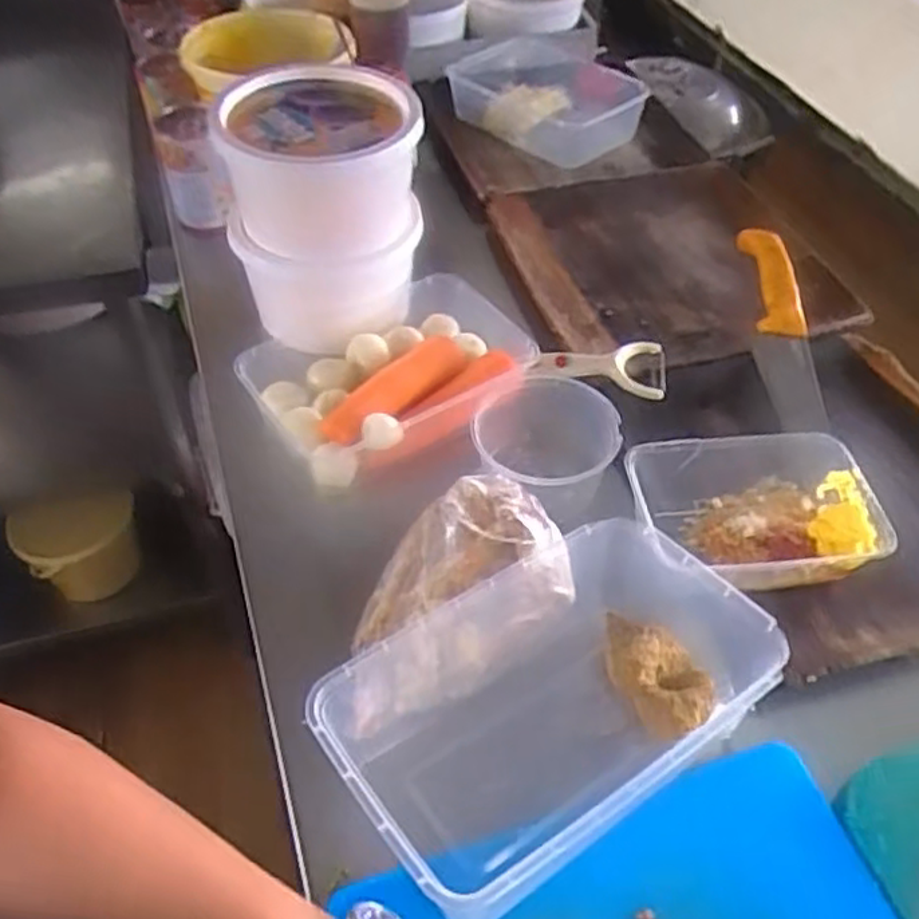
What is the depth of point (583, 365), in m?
0.764
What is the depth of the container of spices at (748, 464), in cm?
63.7
